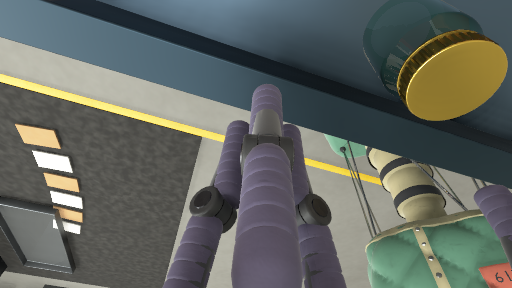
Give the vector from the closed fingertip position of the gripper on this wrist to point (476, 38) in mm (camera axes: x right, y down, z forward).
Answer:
(108, -49, 5)

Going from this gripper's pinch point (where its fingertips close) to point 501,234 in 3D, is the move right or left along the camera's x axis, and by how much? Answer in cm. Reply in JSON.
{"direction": "right", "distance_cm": 9.9}

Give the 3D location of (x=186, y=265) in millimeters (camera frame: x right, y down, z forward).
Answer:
(-23, 40, 88)

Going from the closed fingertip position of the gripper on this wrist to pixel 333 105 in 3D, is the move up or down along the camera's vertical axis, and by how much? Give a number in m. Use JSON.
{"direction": "up", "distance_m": 0.028}

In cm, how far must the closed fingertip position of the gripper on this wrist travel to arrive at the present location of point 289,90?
10.0

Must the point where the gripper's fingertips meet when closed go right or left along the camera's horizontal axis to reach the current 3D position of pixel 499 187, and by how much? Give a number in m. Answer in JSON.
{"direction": "right", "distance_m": 0.106}

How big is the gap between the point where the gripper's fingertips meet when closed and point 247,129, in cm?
1.1

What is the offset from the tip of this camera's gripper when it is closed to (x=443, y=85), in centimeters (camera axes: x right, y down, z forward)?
(10.2, -2.8, 2.0)

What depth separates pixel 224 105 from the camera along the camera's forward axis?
1344 mm

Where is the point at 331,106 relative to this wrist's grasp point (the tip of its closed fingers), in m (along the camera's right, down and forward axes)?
(0.060, -0.027, 0.097)

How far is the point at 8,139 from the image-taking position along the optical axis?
1550mm

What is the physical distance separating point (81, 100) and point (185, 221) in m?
1.140

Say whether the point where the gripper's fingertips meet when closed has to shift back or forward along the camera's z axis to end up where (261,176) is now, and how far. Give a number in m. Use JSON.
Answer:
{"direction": "back", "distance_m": 0.064}

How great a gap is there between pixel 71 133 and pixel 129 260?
1577 millimetres

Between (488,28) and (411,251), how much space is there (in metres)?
0.463

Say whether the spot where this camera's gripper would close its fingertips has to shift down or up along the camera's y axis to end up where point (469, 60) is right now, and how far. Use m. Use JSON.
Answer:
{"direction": "up", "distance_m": 0.039}

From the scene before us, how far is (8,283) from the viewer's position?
10.212 feet

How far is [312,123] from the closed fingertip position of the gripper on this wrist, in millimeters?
120

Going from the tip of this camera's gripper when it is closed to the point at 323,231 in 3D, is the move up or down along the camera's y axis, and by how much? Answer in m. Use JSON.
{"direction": "down", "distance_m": 0.037}

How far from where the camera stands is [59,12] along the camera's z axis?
0.612 ft
